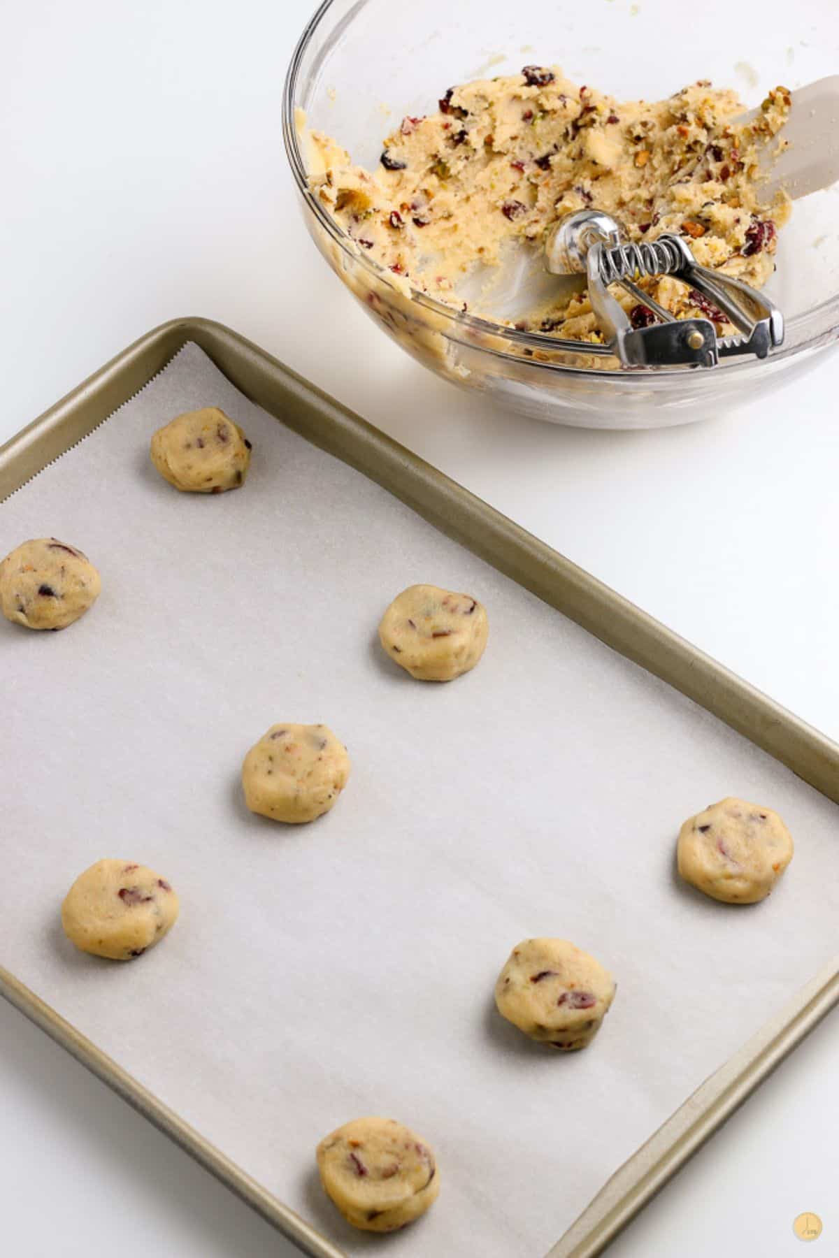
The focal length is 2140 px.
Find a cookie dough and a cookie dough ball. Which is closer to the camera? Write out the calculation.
Cookie dough: pixel (558, 175), depth ≈ 98.3 cm
Cookie dough ball: pixel (377, 1174), depth ≈ 81.0 cm
Comparison: 81.0 < 98.3
Closer: cookie dough ball
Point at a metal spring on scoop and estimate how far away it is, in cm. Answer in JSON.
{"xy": [639, 261], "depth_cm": 90.1}
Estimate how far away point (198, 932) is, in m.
0.878
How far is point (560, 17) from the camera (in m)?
1.023
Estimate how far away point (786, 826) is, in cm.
89.4
